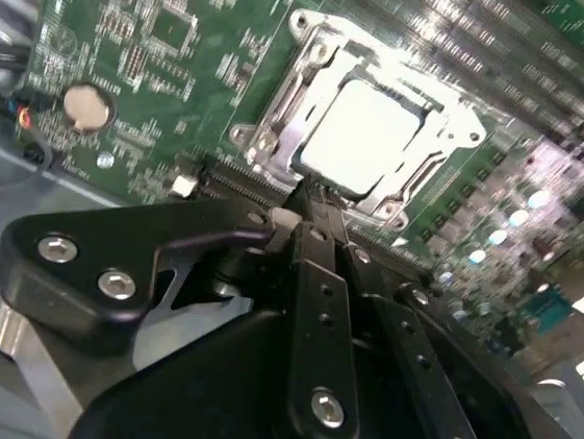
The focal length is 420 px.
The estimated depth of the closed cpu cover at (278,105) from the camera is 0.182 meters.
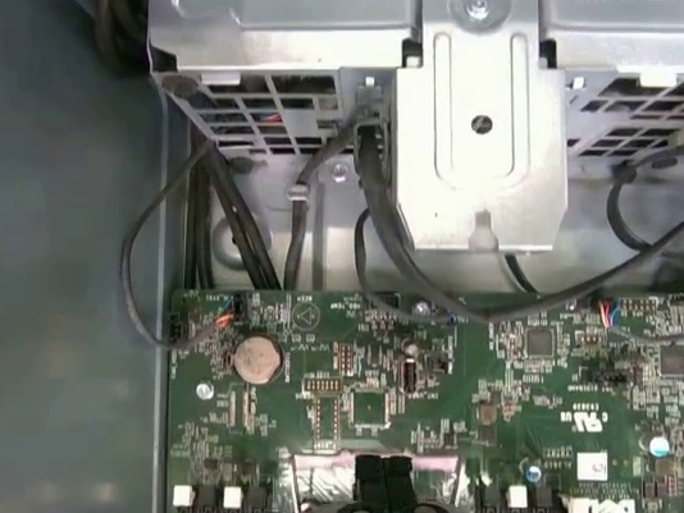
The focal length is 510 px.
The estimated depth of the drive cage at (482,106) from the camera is 0.146 meters.
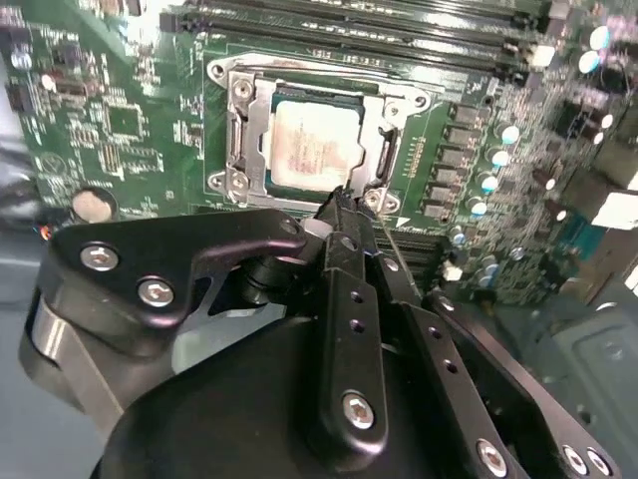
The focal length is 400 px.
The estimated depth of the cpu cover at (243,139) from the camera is 0.190 meters.
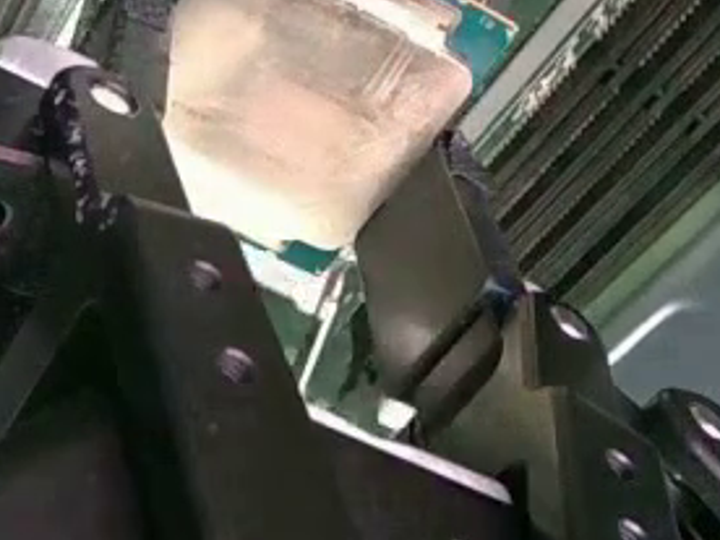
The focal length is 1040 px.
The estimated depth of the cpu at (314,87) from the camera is 0.142 meters.
